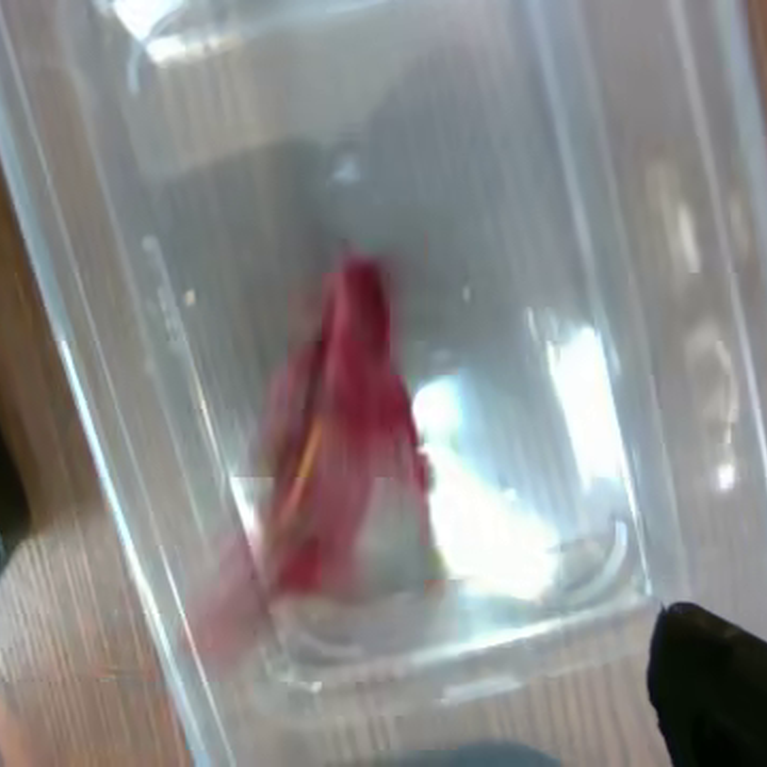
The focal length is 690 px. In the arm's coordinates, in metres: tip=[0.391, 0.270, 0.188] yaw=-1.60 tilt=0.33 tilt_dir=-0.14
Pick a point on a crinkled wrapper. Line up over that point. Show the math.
Crinkled wrapper: pixel (344, 457)
Where the gripper would land: (303, 407)
Gap right in the picture ≈ 0.018 m
Gap up in the picture ≈ -0.020 m
Picture right, in the arm's axes = (cos(yaw), sin(yaw)) = (cos(-1.60), sin(-1.60)) = (-0.029, -1.000)
Picture up, in the arm's axes = (-sin(yaw), cos(yaw)) = (1.000, -0.029)
Move = gap right × picture right + gap up × picture up = 0.018 × (-0.029, -1.000) + (-0.020) × (1.000, -0.029) = (-0.021, -0.017) m
New position = tip + move = (0.391, 0.270) + (-0.021, -0.017) = (0.370, 0.253) m
Distance to move = √((-0.021)² + (-0.017)²) = 0.027 m
Already lined up (within 0.02 m)? 0.027 ≥ 0.02, so no
